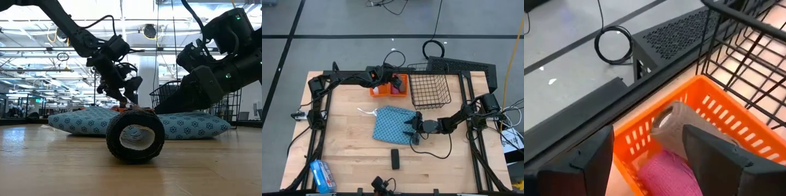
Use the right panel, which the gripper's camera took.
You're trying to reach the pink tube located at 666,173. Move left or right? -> right
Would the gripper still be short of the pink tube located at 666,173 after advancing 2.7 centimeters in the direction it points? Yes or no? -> no
